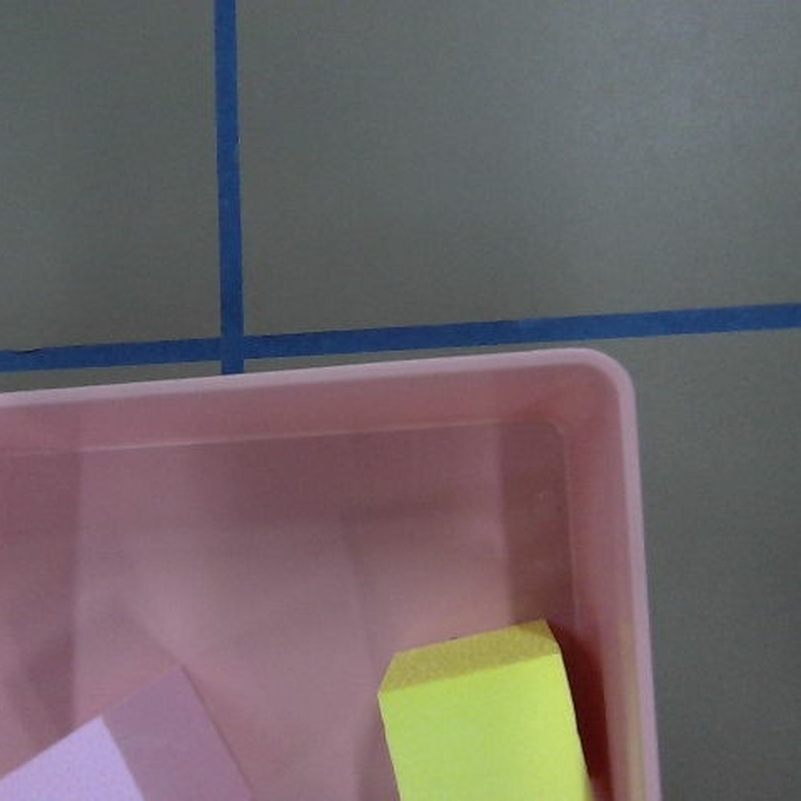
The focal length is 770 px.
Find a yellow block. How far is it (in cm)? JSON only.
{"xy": [476, 708], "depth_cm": 24.4}
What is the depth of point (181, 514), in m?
0.32
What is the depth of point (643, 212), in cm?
31.7
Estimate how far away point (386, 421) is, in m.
0.30
